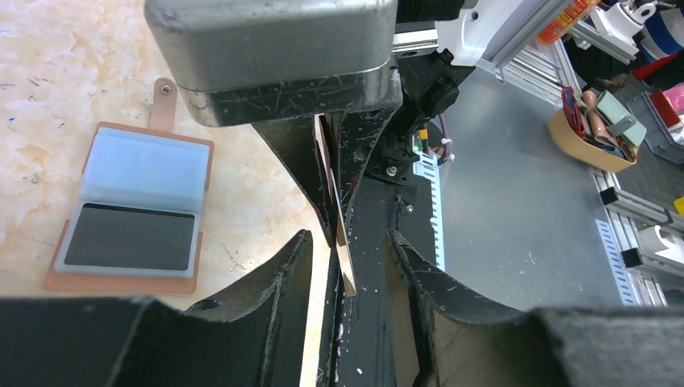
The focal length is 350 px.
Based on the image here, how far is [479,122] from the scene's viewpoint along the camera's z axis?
0.604 m

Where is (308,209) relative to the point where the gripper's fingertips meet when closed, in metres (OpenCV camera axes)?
(-0.043, -0.002, 0.233)

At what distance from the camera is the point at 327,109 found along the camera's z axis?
7.3 centimetres

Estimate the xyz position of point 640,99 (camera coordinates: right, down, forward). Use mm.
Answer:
(2870, -921, 3370)

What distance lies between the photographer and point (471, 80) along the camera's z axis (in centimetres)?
66.0

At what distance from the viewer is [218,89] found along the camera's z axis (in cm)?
6.3

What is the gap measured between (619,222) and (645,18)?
0.836 meters

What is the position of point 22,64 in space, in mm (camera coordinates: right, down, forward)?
(-304, -121, 323)

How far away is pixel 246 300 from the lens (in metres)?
0.076

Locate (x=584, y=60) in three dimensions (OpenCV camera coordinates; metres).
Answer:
(0.803, -0.453, 1.168)

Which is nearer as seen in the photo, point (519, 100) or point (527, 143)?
point (527, 143)

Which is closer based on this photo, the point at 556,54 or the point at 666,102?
the point at 556,54

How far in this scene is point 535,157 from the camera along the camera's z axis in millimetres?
625

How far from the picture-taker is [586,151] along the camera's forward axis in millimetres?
653

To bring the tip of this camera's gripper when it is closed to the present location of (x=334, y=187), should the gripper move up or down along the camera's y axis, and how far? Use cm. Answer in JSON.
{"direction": "up", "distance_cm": 2.2}

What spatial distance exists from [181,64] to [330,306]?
31.4 centimetres

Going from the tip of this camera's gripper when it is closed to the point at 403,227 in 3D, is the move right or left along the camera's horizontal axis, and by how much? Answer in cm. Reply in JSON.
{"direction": "right", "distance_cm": 6.7}

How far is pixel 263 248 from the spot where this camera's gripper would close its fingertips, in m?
0.211

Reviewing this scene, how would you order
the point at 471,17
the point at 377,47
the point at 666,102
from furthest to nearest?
the point at 666,102 > the point at 471,17 > the point at 377,47

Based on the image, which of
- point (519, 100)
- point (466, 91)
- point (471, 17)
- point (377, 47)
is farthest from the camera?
point (519, 100)

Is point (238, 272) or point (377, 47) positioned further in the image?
point (238, 272)

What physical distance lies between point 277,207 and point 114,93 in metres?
0.199

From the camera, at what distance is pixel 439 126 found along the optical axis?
0.554 metres

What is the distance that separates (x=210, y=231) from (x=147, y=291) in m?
0.073

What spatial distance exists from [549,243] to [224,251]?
18.51 inches

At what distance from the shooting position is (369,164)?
43.6 centimetres

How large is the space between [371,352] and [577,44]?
1259 millimetres
